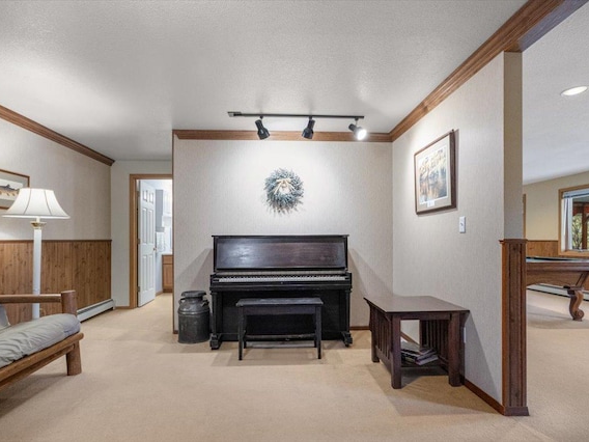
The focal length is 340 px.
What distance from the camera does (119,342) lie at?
358 cm

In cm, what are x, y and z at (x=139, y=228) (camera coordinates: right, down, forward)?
(-242, 12, 539)

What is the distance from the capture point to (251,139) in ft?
12.8

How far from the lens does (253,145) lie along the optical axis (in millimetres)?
3913

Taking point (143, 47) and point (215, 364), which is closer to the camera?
point (143, 47)

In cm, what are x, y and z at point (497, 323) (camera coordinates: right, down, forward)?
(124, 62, 210)

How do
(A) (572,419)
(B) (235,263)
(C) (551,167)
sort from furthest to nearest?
(C) (551,167) → (B) (235,263) → (A) (572,419)

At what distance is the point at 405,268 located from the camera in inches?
143

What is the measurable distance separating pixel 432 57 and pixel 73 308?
3.30 m

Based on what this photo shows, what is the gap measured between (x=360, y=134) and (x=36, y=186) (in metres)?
3.51

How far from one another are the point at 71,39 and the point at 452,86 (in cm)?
261

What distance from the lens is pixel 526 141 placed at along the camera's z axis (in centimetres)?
447

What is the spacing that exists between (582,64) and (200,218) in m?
3.57

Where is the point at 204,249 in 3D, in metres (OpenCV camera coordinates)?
(-1.00, 0.32, 3.85)

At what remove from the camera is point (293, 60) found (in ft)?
7.75

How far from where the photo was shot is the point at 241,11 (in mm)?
1838

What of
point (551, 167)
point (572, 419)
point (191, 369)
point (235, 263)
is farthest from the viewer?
point (551, 167)

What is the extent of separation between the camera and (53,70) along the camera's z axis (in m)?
2.47

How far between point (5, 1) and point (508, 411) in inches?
141

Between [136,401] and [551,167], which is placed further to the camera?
[551,167]

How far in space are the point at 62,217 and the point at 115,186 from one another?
2.29 meters

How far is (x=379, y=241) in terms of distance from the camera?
3986mm

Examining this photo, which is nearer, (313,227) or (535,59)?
(535,59)
